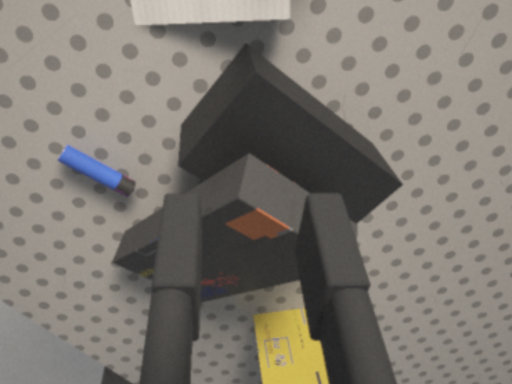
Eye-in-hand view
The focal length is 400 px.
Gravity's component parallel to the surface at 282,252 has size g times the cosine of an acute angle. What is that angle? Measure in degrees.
63°

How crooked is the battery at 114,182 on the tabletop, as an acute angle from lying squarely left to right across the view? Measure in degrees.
40°

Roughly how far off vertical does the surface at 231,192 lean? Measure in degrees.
1°

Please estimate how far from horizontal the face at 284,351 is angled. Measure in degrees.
90°

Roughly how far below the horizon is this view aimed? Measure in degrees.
52°

